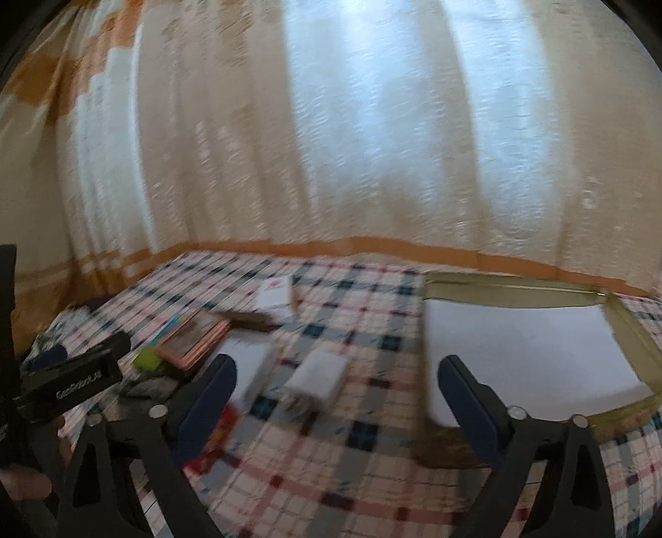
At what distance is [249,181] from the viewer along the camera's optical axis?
1.485 feet

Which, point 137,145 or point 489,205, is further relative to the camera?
point 137,145

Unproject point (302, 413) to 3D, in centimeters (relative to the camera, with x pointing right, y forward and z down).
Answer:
(-2.3, 18.1, 11.3)

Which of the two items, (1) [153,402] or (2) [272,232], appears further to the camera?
(2) [272,232]

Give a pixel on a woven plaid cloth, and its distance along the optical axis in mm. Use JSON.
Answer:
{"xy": [333, 478], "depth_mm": 128}

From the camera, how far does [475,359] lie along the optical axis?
202 millimetres

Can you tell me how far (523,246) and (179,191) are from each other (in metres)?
0.686

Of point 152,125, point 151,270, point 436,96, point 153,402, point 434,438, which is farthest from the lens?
point 151,270

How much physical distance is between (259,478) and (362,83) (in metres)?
0.497

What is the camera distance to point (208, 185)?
47.6cm

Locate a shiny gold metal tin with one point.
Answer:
[629, 326]

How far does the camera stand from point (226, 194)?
47.7 centimetres

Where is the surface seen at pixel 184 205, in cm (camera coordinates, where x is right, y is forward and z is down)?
(-34.0, 52.1, -15.2)

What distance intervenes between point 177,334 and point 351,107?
39.0 centimetres

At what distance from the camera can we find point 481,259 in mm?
367

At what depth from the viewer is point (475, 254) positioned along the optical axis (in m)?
0.368

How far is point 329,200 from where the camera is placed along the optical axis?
1.354 feet

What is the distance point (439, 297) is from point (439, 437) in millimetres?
195

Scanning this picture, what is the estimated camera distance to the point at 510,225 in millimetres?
322
